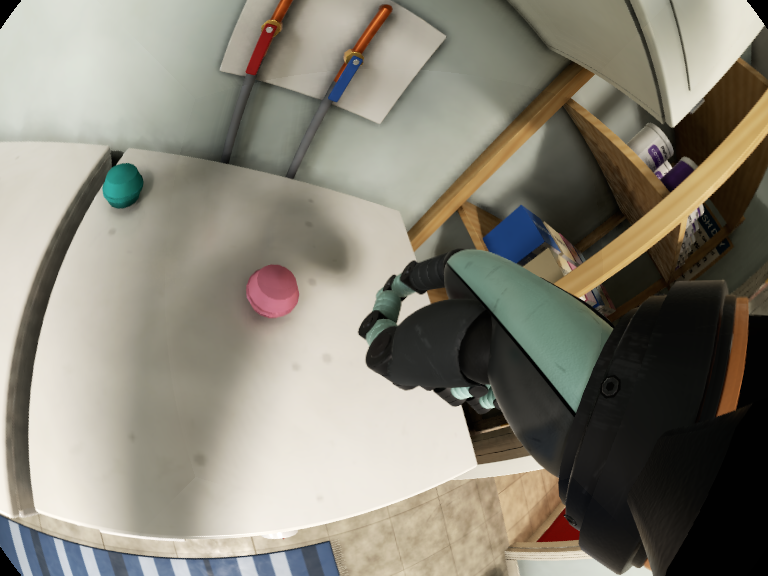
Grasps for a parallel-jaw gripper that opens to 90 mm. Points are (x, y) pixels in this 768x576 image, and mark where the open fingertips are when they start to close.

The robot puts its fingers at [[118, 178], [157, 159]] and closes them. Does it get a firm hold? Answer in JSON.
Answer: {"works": false, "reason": "finger_hits_object"}

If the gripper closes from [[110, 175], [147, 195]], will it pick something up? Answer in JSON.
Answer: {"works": true}

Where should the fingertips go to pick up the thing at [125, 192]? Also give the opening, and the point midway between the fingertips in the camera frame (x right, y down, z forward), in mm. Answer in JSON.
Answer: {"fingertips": [[102, 202], [144, 177]], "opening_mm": 75, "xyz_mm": [-354, -135, 245]}

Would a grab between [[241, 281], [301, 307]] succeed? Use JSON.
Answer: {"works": true}

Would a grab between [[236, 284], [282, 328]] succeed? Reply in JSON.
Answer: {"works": false, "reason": "slips"}

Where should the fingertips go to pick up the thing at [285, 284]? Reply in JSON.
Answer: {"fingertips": [[238, 280], [303, 309]]}

